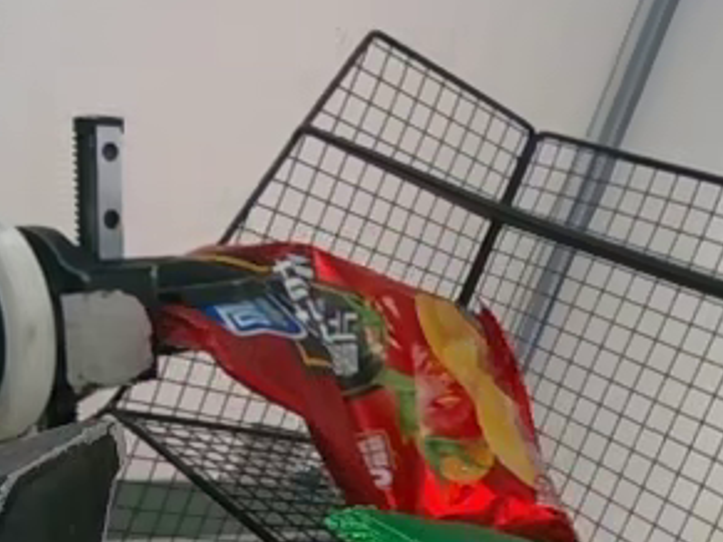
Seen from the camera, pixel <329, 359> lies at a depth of 0.357m.
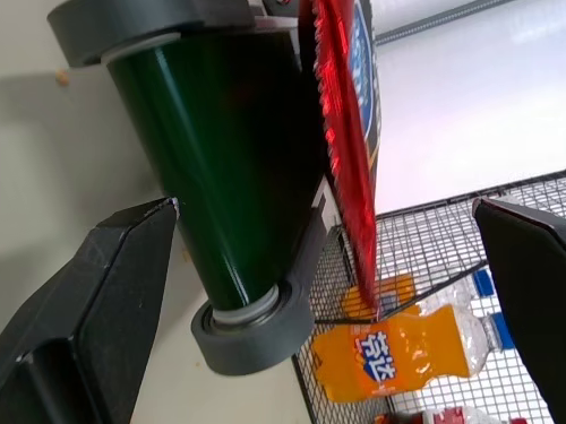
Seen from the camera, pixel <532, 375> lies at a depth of 0.083m.
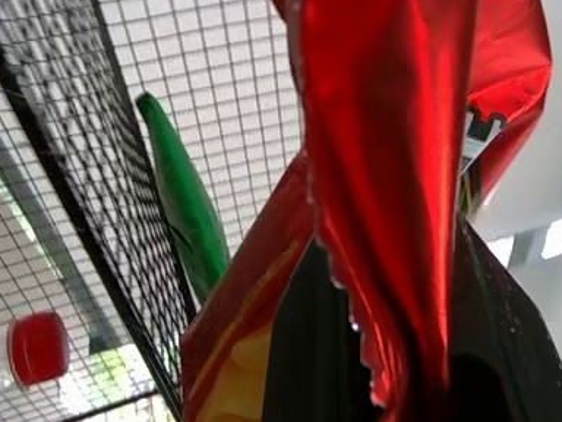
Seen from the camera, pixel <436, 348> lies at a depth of 0.063m.
